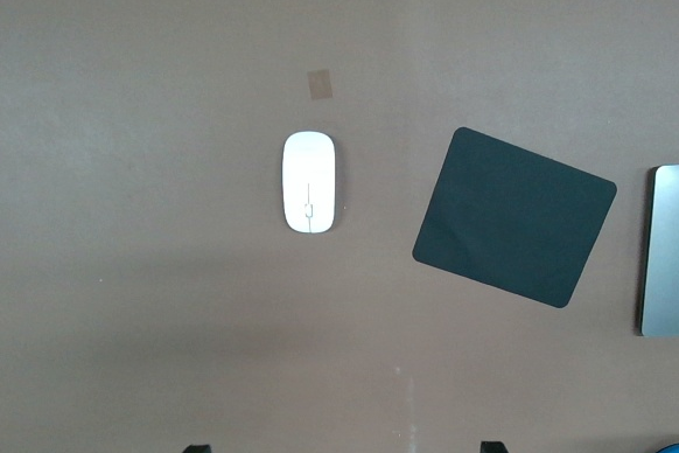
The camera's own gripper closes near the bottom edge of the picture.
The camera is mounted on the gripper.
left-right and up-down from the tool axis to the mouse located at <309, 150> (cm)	6.6 left; 17.9 up
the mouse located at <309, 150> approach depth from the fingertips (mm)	365
